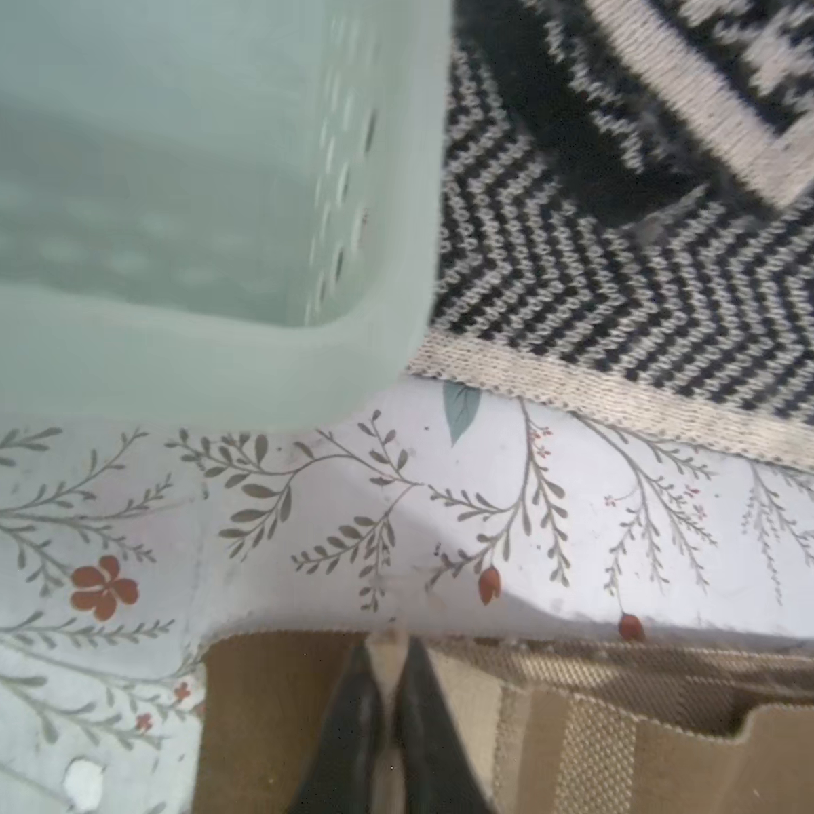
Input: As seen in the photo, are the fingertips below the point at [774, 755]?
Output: No
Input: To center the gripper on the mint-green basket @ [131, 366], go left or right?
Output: Left
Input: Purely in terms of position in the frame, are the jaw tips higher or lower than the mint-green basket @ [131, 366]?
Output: Lower
